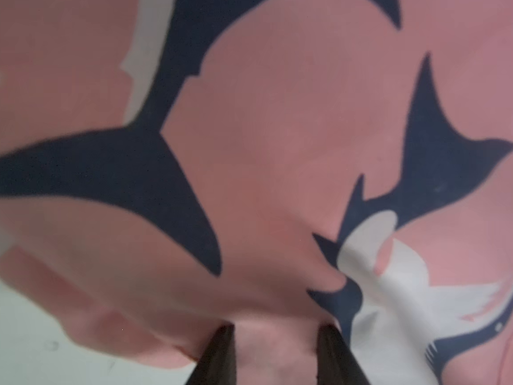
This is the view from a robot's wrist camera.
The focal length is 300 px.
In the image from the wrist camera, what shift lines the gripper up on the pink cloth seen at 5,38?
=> left 2 inches / up 3 inches
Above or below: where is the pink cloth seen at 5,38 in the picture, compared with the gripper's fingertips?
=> above
